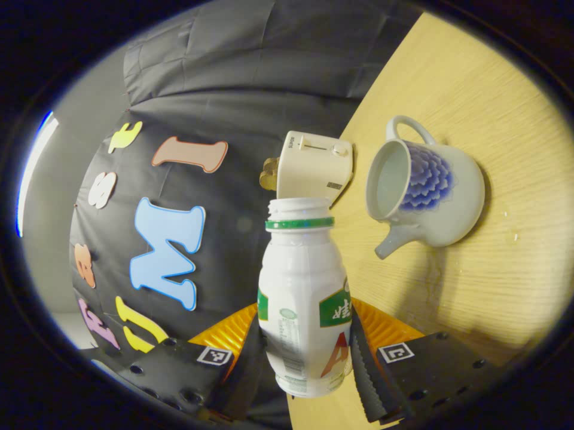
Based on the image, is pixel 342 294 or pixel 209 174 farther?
pixel 209 174

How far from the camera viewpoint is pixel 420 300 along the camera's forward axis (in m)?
0.13

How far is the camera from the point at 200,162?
63.6cm

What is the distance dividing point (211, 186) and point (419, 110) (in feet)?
2.01

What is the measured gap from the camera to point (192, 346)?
62mm

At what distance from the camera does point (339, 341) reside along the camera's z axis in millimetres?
86

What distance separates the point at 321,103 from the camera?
0.66 meters

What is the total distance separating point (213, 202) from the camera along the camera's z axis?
59.8 centimetres

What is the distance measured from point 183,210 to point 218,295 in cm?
33.0

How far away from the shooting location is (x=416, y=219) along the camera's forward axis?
0.10m

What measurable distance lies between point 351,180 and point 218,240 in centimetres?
43.2

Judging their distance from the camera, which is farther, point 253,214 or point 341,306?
point 253,214

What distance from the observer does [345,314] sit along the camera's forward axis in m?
0.09

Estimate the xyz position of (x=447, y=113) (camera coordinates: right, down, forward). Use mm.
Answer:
(157, -120, 114)

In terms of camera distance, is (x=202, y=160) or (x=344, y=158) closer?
(x=344, y=158)

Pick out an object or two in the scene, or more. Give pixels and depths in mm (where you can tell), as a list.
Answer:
- teapot (427, 188): 82 mm
- worktop (516, 269)
- toaster (313, 164): 392 mm
- water bottle (304, 286)

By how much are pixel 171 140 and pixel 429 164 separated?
0.87 meters

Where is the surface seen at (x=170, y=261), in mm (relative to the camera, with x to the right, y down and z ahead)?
(-386, 168, 535)
